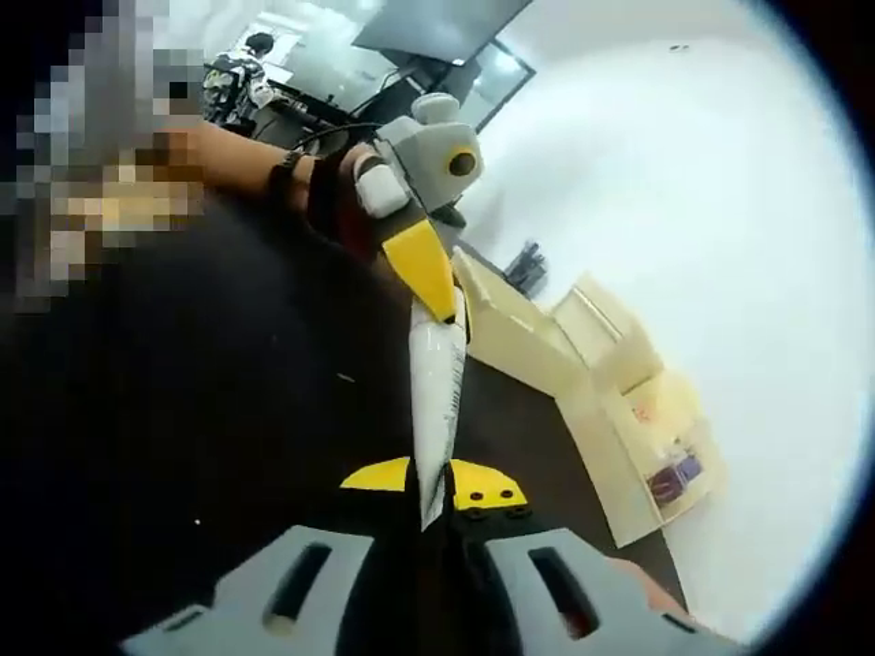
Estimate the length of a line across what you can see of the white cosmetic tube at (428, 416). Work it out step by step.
Physical span ≈ 1.9 cm
Edge pixels: (412, 416), (457, 416)
Span in the image = 457 - 412 = 45 px
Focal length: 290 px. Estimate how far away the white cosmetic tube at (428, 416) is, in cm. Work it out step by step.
Distance from the camera = focal length * physical span / span in the image = 290 * 1.9 / 45 = 12.2 cm
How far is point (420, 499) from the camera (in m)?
0.096
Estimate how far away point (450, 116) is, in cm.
17.5
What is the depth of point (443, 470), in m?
0.105
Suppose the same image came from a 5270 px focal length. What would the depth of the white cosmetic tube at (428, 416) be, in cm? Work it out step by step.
Distance from the camera = focal length * physical span / span in the image = 5270 * 1.9 / 45 = 222.5 cm
